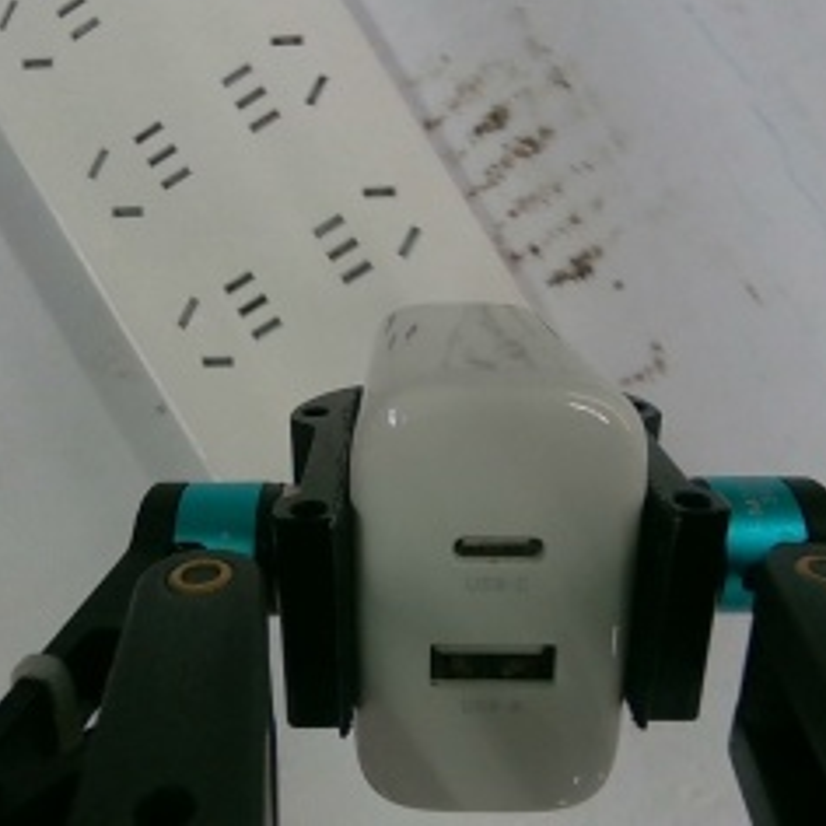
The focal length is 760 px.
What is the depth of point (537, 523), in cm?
7.8
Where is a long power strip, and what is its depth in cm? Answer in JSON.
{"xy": [194, 103], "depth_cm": 17.9}
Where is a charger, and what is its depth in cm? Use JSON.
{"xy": [498, 439], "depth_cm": 7.6}
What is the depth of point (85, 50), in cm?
18.0
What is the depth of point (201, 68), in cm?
17.9
